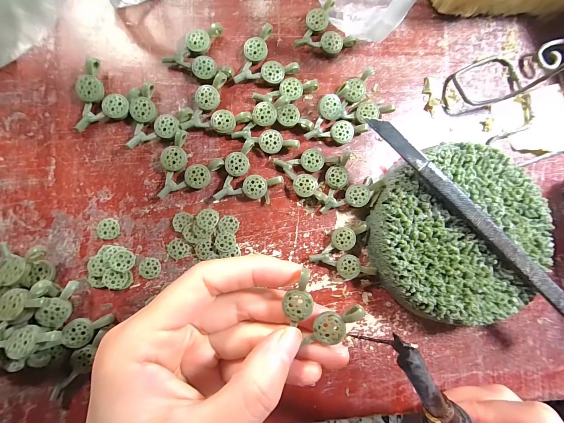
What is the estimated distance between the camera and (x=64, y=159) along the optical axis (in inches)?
5.51

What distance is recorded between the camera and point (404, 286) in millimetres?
137

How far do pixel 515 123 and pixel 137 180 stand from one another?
0.800 ft

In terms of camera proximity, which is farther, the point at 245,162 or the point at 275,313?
the point at 245,162

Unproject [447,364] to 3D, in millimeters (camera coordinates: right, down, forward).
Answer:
(104, 96, 157)

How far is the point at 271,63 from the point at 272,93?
17 mm

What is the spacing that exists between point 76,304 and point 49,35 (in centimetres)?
15.2

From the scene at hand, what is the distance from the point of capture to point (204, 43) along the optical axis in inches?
5.78

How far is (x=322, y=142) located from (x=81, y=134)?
0.457 ft

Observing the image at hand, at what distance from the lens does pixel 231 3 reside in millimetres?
156

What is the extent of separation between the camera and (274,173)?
153 mm

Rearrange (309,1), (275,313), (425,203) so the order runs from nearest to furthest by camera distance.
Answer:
1. (275,313)
2. (425,203)
3. (309,1)

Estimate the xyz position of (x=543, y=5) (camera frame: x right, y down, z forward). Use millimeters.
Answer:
(173, -136, 165)

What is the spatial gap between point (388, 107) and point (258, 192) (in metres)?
0.095

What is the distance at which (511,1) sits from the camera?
0.160 m

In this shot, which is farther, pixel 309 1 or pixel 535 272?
pixel 309 1

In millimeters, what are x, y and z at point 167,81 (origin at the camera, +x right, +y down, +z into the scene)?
(-68, -77, 149)

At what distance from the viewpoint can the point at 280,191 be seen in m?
0.152

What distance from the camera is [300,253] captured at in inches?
5.96

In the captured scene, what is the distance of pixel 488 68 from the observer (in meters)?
0.172

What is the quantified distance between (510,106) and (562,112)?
40 mm

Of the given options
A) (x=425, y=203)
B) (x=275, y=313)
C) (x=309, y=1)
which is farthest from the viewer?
(x=309, y=1)
